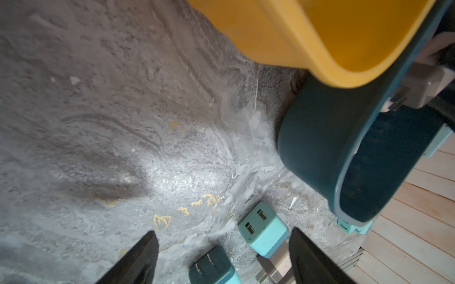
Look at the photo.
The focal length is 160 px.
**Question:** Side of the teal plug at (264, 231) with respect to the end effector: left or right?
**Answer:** For the teal plug at (264, 231), it's right.

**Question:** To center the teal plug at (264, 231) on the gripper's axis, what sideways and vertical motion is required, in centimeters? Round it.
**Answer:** Shift 4cm right and 5cm down.

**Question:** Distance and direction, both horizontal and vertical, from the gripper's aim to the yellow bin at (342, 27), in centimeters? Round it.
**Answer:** Slide 7cm right and 10cm up.

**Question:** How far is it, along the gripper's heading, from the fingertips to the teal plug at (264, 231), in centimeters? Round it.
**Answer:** Close to 4cm.

